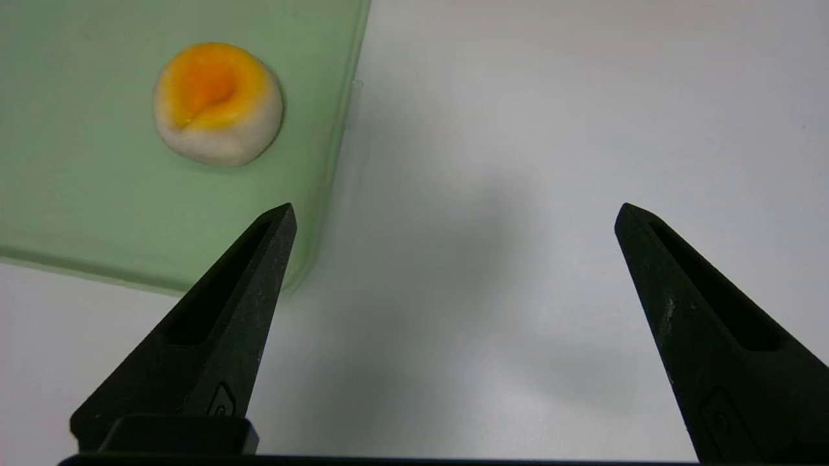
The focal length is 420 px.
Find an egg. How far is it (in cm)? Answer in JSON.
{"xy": [217, 99], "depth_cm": 21.5}
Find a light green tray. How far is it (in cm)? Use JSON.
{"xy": [125, 214], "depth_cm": 24.3}
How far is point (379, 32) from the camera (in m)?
0.251
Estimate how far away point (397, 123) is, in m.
0.242
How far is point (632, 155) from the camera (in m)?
0.231
